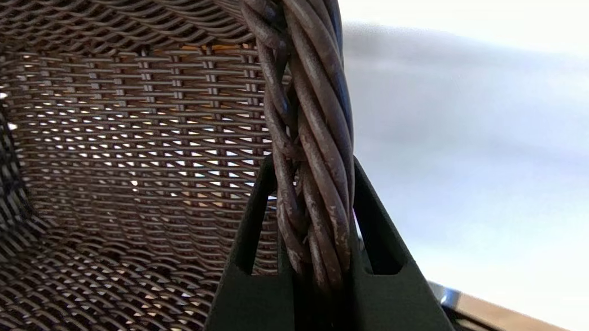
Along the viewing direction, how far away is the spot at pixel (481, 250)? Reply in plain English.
Measured from the camera, the spot at pixel (481, 250) is 35.3 cm away.
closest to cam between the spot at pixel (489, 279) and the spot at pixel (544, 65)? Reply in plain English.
Of the two, the spot at pixel (489, 279) and the spot at pixel (544, 65), the one nearest the camera is the spot at pixel (544, 65).
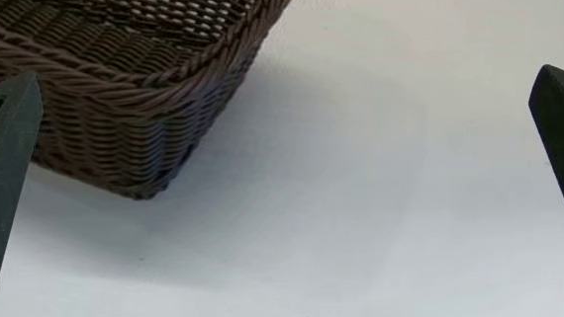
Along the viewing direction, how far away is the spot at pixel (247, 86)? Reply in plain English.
Measured from the camera, the spot at pixel (247, 86) is 43.4 cm away.
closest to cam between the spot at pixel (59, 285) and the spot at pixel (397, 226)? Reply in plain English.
Of the two, the spot at pixel (59, 285) and the spot at pixel (397, 226), the one nearest the camera is the spot at pixel (59, 285).
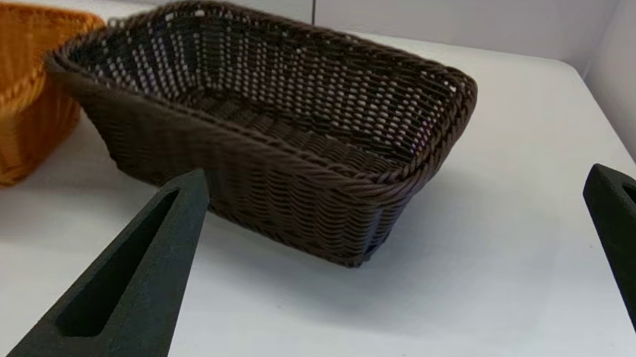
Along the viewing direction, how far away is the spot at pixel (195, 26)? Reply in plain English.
Measured from the camera, the spot at pixel (195, 26) is 48.6 cm away.
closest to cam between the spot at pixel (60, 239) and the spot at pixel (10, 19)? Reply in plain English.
Of the two, the spot at pixel (60, 239) and the spot at pixel (10, 19), the one nearest the camera is the spot at pixel (60, 239).
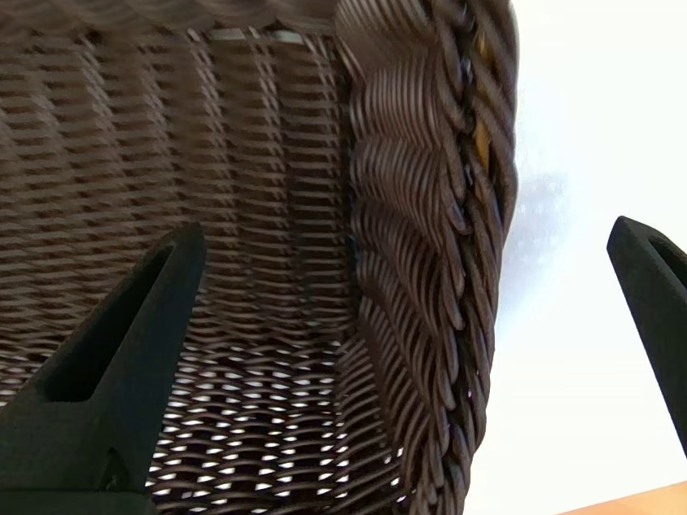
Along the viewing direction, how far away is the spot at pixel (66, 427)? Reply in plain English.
Measured from the camera, the spot at pixel (66, 427) is 7.2 cm away.
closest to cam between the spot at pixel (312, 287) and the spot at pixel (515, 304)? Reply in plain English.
Of the two, the spot at pixel (312, 287) and the spot at pixel (515, 304), the one nearest the camera is the spot at pixel (312, 287).
